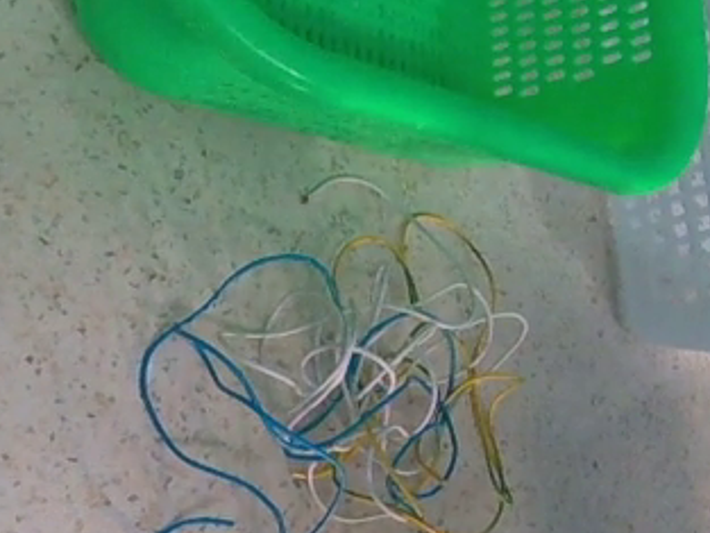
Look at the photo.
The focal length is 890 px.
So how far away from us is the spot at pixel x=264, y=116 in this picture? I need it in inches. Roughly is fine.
13 in
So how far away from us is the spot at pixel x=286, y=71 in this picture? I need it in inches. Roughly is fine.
9 in
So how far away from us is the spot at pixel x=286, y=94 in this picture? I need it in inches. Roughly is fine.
9 in
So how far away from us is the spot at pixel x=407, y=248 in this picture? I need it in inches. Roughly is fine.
15 in
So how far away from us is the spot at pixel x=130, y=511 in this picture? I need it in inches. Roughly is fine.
11 in
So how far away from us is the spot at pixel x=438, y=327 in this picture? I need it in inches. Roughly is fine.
15 in
